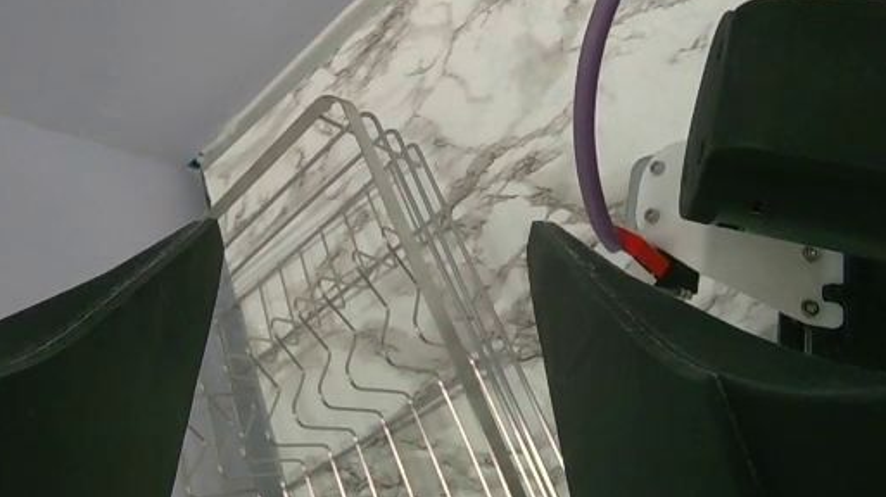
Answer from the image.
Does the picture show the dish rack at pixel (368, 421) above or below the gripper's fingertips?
The dish rack at pixel (368, 421) appears below the gripper's fingertips in the picture.

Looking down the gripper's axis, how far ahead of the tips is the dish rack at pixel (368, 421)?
It's 9 centimetres.

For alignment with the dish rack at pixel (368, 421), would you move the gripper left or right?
Left for the dish rack at pixel (368, 421).

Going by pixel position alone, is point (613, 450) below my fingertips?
Yes.

